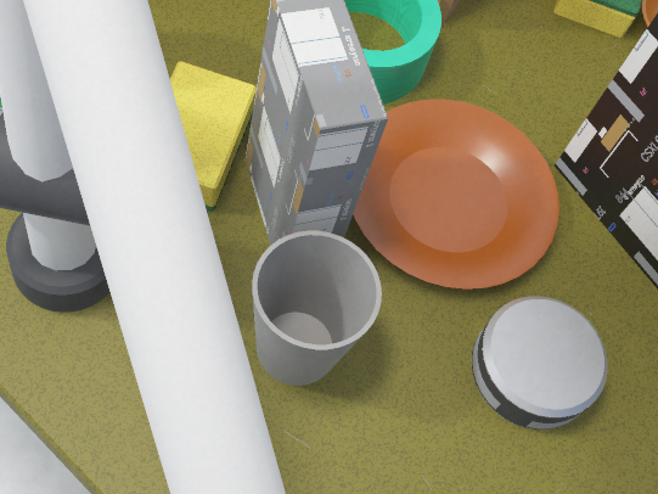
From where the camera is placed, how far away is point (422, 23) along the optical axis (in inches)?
29.57

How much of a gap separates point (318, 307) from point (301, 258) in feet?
0.183

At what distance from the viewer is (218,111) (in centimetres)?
70.2

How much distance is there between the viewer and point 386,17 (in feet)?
2.642

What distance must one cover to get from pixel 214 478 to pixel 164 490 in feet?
0.882

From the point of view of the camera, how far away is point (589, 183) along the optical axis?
743 millimetres

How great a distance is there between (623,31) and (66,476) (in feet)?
2.809

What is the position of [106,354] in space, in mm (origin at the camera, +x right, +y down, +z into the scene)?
(-143, 69, 645)

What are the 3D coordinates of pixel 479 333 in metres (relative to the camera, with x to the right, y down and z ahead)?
(0.102, 0.059, 0.684)

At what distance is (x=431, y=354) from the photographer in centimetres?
68.2

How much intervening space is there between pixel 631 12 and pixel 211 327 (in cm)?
58.1

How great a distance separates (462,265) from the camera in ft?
2.312

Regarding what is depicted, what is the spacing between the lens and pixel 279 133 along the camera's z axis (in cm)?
61.6

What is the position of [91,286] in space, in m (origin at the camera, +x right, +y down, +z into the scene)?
(-0.149, 0.025, 0.631)

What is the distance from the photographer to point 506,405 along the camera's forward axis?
2.131 ft

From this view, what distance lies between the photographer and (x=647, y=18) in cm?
82.6
